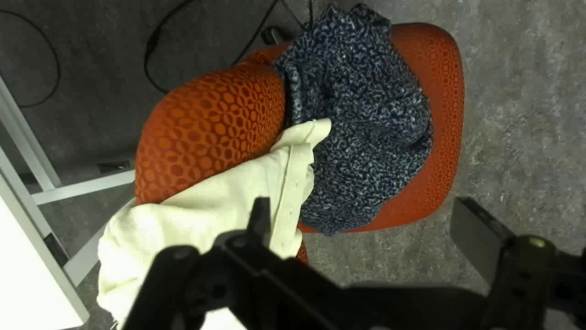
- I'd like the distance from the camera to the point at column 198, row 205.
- I'd say 13.4 in.
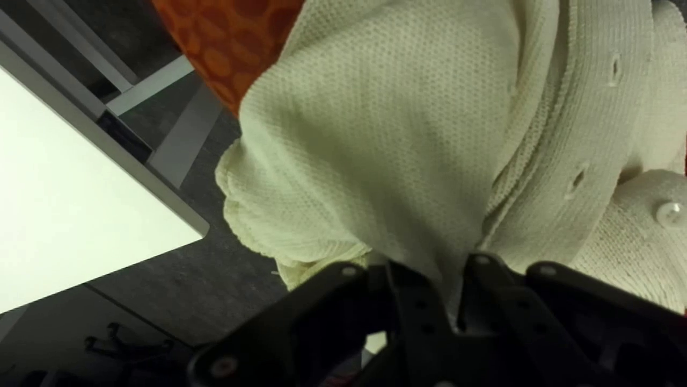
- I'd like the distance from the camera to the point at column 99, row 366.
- I'd say 98.2 in.
